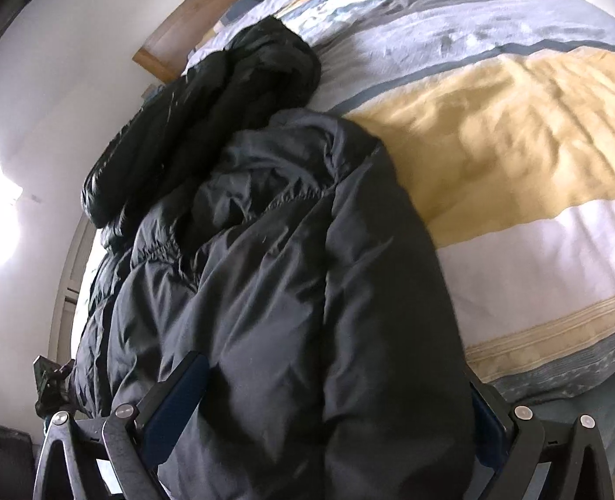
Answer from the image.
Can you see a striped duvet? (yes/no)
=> Yes.
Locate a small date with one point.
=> I can't answer that: there isn't a small date in the photo.
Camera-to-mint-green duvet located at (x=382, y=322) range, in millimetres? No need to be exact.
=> There isn't a mint-green duvet in this view.
